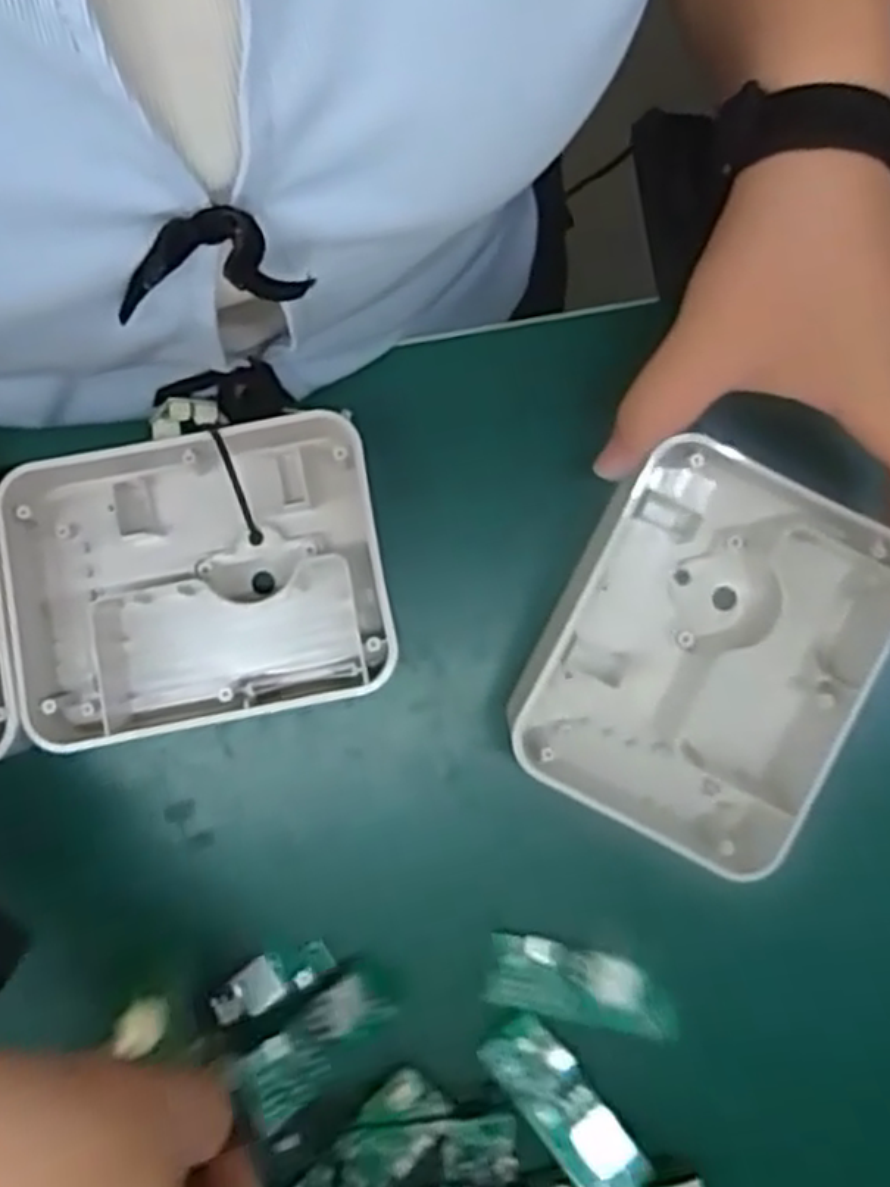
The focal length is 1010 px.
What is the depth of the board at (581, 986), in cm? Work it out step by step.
Endpoints: (489, 967), (676, 1012)
True size ≈ 6.8 cm
Size in pixels = √((676 − 489)² + (1012 − 967)²) = 192 px
Distance = focal length × true size / size in pixels = 1010 × 6.8 / 192 = 35.8 cm
